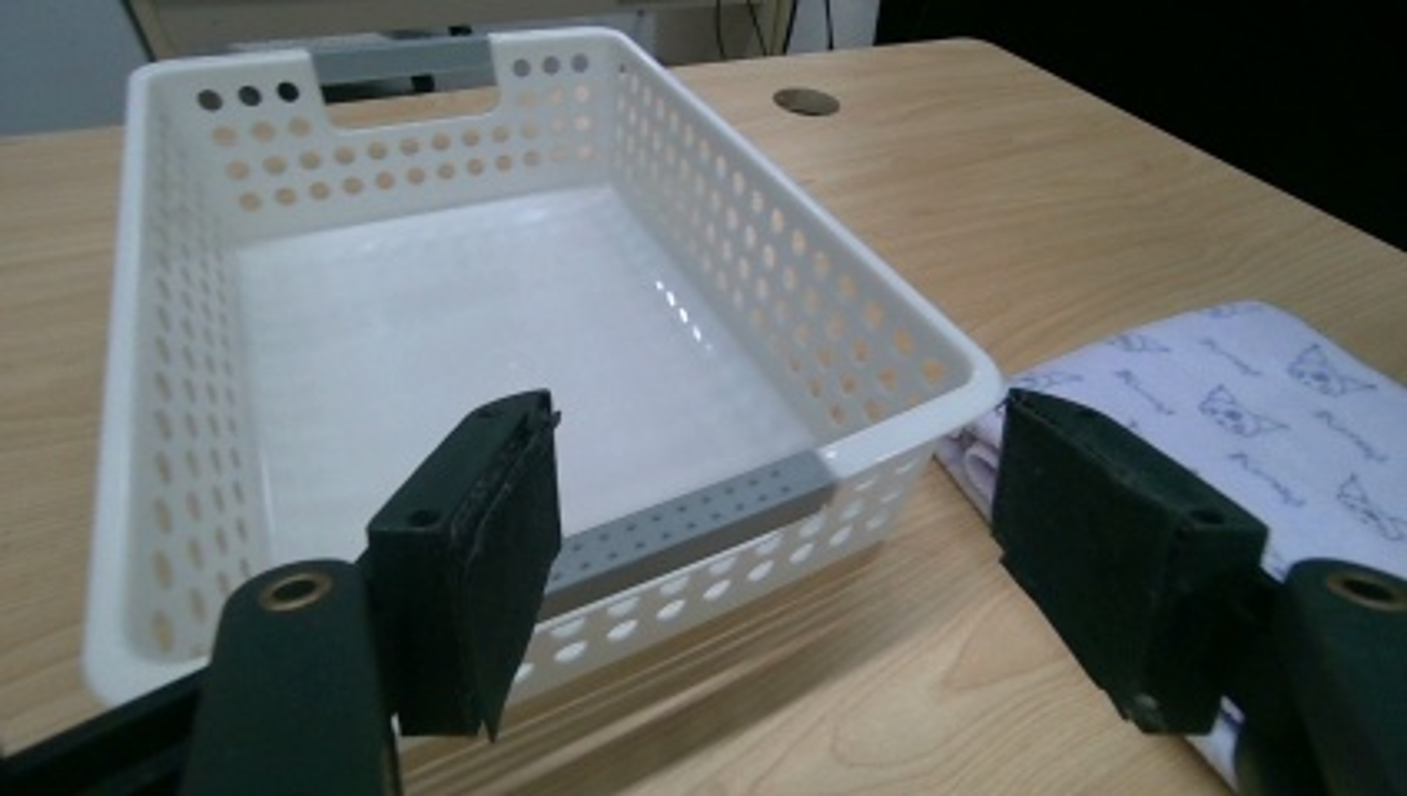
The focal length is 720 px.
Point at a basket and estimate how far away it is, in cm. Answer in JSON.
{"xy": [124, 412], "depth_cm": 16.2}
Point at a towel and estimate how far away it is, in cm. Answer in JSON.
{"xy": [1259, 399], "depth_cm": 29.0}
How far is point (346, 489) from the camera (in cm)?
25.0
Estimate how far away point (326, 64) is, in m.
0.316
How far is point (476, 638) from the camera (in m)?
0.070
